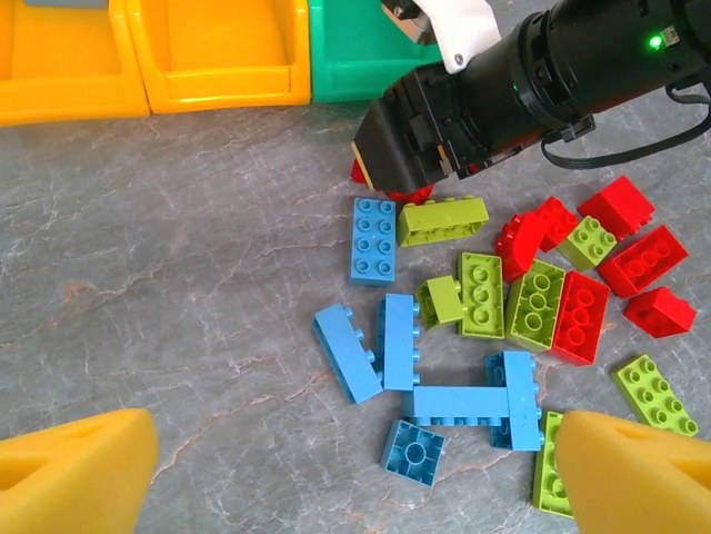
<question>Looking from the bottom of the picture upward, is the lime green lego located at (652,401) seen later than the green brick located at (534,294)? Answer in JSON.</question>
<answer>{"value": "no"}</answer>
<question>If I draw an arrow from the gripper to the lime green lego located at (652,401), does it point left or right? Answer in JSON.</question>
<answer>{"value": "right"}</answer>
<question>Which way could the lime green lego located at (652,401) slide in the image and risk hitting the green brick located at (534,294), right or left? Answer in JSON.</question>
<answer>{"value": "left"}</answer>
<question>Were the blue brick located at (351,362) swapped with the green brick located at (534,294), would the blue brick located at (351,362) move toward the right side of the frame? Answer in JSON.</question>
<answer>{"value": "yes"}</answer>
